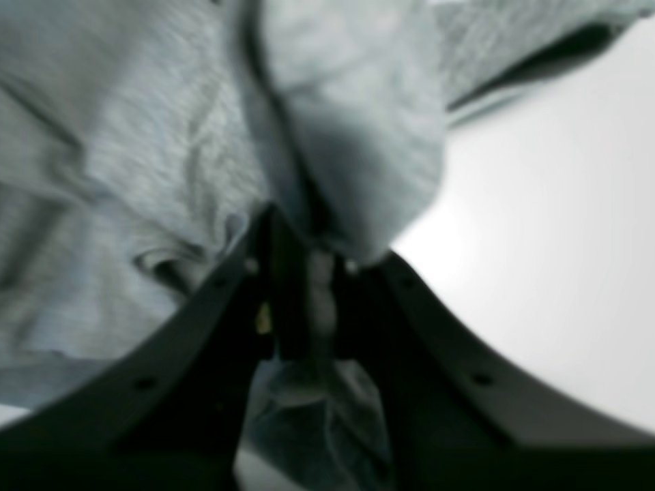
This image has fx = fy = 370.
Give me the range from the camera to point (647, 395).

Approximately 7.7 inches.

Say whether point (614, 125) is located less than 20 inches from the camera that shot this.

Yes.

depth from camera for point (654, 247)

Approximately 7.7 inches.

